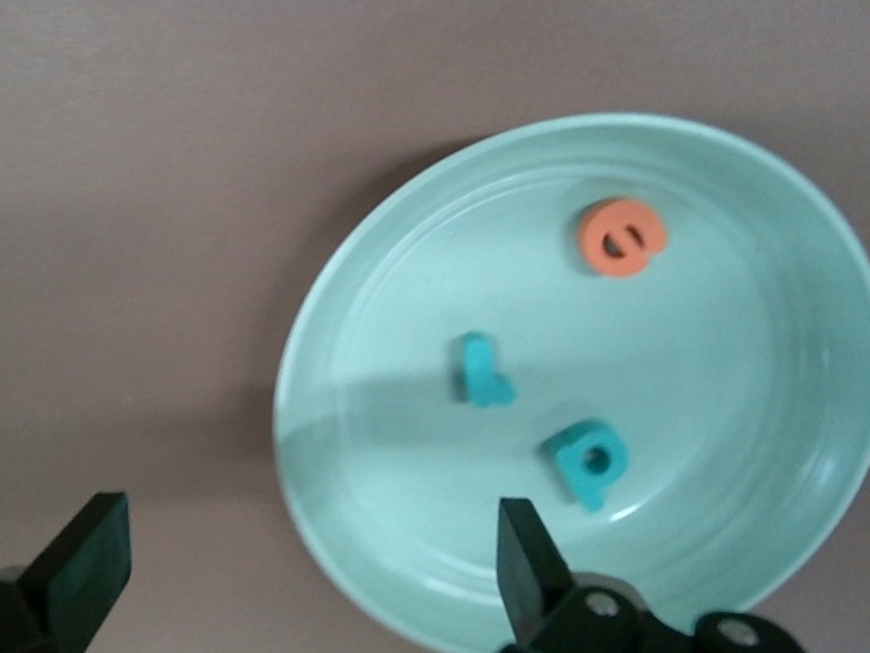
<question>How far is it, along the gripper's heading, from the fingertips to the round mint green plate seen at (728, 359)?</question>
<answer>2.3 inches.</answer>
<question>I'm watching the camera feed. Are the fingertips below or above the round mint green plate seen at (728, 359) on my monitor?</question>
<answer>Below.</answer>
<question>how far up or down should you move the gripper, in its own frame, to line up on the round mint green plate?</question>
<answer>1.0 inches up.</answer>
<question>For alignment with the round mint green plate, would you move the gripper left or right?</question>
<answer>Right.</answer>
